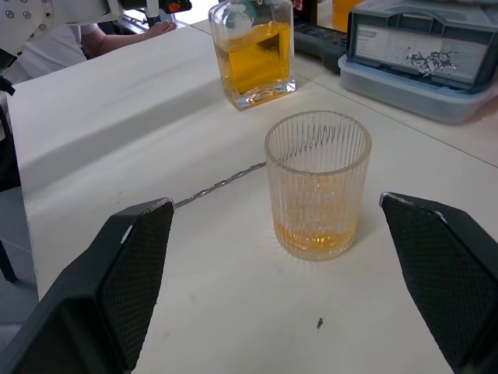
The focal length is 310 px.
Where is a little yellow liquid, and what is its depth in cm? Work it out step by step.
Position in the image: (253, 60)
Edges: (220, 70), (289, 46)
Apparent size = sqrt((289 - 220)**2 + (70 - 46)**2) = 73 px
Actual size ~ 9.2 cm
Distance from the camera = focal length * actual size / apparent size = 310 * 9.2 / 73 = 39.1 cm
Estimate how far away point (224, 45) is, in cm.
35.7
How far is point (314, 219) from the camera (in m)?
0.201
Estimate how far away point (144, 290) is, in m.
0.075
